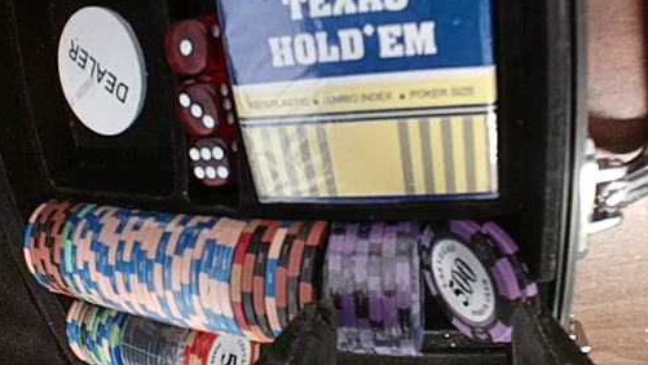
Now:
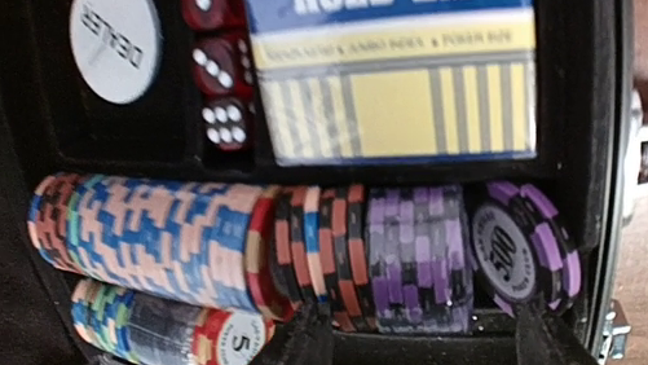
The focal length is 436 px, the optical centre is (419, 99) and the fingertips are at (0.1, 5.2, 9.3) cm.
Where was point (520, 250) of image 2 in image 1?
[480, 280]
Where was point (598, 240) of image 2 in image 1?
[554, 274]
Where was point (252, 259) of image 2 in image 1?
[237, 289]
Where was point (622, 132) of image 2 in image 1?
[576, 180]
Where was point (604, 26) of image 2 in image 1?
[559, 88]
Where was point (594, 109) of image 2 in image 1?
[548, 162]
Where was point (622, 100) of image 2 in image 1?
[576, 151]
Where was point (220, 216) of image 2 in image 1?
[208, 250]
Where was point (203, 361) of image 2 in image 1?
out of view
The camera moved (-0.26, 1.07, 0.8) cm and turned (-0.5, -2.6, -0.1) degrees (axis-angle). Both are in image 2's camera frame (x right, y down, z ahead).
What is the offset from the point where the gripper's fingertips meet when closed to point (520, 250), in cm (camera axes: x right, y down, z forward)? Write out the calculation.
Same point in image 1: (480, 280)
Lens distortion: too large to triangulate
Estimated depth ≈ 9.5 cm
Right of the camera ≈ 2.3 cm
Down from the camera ≈ 3.5 cm
Offset = (right, down, depth) - fingertips = (2.3, 3.5, 9.5) - (0.1, 5.2, 9.3) = (2.2, -1.7, 0.2) cm
Between the fingers? maybe
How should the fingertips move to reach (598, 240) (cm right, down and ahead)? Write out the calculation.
Same point in image 1: (554, 274)
Lens distortion: too large to triangulate
Estimated depth ≈ 8.8 cm
Right of the camera ≈ 4.0 cm
Down from the camera ≈ 3.1 cm
Offset = (right, down, depth) - fingertips = (4.0, 3.1, 8.8) - (0.1, 5.2, 9.3) = (3.9, -2.1, -0.5) cm
Between the fingers? no
